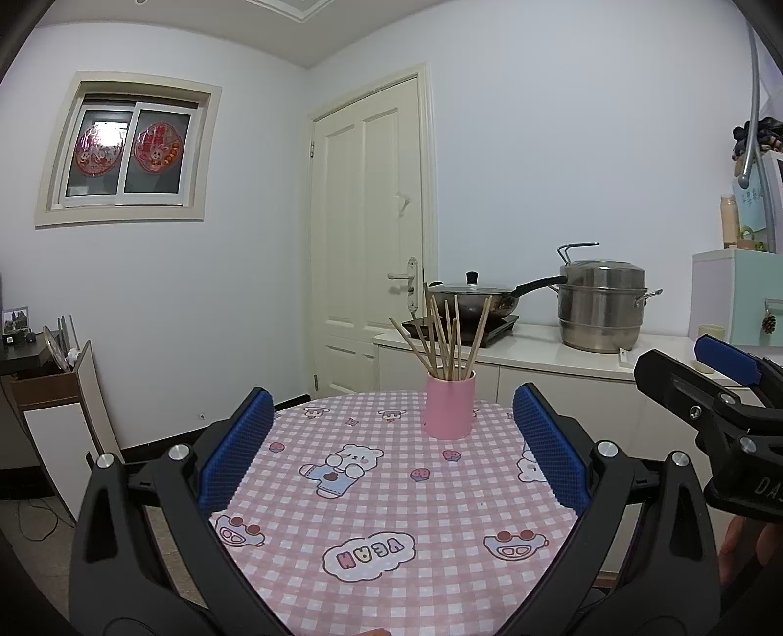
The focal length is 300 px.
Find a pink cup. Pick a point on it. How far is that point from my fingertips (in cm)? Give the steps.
Where the fingertips would meet: pixel (394, 380), depth ≈ 13.1 cm
Pink cup: pixel (449, 400), depth ≈ 44.5 cm
Forward = object depth − fingertip depth = 44.5 − 13.1 = 31.4 cm
Right of the fingertips ≈ 8.5 cm
Down from the fingertips ≈ 11.8 cm
Distance = √(forward² + right² + down²) = √(31.4² + 8.5² + 11.8²) = 34.6 cm
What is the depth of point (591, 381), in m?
0.54
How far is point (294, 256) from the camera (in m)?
1.86
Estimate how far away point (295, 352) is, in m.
1.90
